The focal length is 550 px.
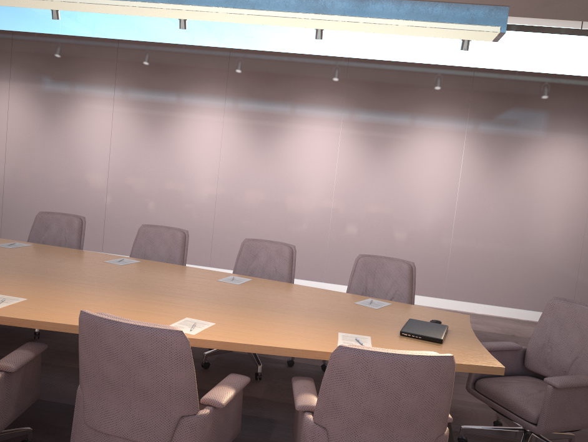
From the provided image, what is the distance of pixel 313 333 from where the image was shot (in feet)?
9.36

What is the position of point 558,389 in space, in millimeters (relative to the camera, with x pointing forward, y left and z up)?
(2930, -1401, -888)

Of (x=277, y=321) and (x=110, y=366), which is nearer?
(x=110, y=366)

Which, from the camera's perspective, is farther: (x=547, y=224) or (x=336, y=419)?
(x=547, y=224)

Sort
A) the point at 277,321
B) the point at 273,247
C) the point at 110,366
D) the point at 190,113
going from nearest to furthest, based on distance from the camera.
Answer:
the point at 110,366 → the point at 277,321 → the point at 273,247 → the point at 190,113

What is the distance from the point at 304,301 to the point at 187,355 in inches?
59.8

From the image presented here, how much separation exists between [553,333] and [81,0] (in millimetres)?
3464

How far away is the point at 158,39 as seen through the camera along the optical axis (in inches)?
303

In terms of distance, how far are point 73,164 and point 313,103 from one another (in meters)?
3.43

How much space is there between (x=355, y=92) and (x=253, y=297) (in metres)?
4.26

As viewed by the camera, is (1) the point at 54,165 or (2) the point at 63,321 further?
(1) the point at 54,165

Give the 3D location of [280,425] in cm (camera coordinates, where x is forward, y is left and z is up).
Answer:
(343, 8, -126)

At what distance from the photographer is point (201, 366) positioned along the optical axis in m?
4.26

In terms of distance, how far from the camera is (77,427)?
7.45ft

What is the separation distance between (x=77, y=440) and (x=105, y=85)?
242 inches

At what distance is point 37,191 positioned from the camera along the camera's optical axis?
779cm

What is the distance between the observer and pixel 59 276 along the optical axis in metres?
3.48

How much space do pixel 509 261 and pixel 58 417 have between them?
18.2ft

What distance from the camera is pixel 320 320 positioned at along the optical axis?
3119 millimetres

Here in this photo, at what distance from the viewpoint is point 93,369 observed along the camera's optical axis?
2.17m

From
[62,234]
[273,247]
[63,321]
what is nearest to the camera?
[63,321]

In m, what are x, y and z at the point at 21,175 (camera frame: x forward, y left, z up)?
(7.81, 3.84, 0.63)

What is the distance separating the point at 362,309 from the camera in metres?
3.48
